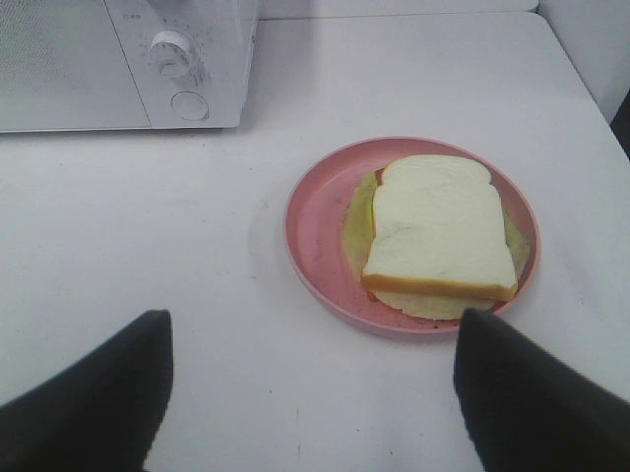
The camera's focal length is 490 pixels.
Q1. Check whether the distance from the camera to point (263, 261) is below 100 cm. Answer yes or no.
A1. Yes.

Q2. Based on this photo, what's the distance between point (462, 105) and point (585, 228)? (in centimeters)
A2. 19.2 cm.

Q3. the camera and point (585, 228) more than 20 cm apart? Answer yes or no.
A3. Yes.

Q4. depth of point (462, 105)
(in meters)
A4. 0.549 m.

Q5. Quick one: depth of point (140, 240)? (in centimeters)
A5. 44.3 cm.

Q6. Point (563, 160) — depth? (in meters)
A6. 0.488 m.

